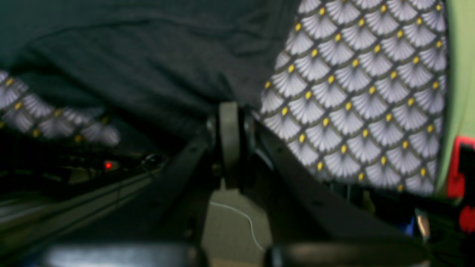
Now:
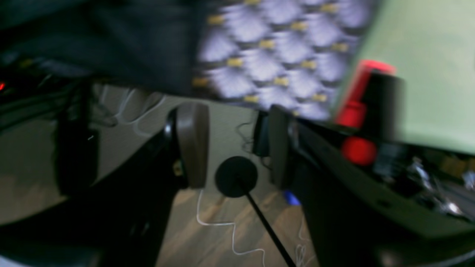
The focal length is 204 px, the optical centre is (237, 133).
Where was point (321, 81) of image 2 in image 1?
[421, 158]
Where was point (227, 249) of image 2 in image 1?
out of view
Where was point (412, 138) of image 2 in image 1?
out of view
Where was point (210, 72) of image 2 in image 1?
[327, 156]
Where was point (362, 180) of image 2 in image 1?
on the gripper
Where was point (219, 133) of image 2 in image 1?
hidden
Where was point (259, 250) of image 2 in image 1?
out of view
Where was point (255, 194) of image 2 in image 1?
out of view
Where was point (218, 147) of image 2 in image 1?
hidden
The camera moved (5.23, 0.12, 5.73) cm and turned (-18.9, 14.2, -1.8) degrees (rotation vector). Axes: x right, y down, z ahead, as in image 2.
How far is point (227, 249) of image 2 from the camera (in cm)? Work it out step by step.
Same point in image 1: out of view, so can't triangulate
Estimated depth: about 111.5 cm
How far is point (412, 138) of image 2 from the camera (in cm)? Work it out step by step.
Same point in image 1: out of view, so can't triangulate
Estimated depth: about 21.9 cm
